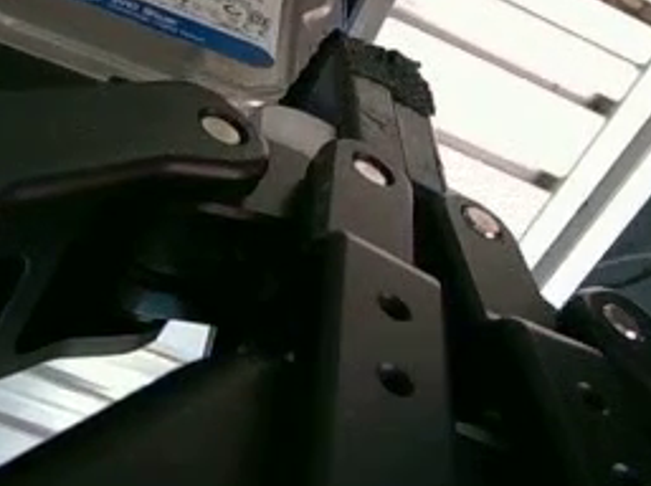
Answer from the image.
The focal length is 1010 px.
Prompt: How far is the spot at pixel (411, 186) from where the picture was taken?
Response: around 13.9 centimeters

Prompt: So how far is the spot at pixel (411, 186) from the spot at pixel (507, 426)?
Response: around 4.6 centimeters

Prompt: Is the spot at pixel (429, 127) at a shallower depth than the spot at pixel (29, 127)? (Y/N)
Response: N

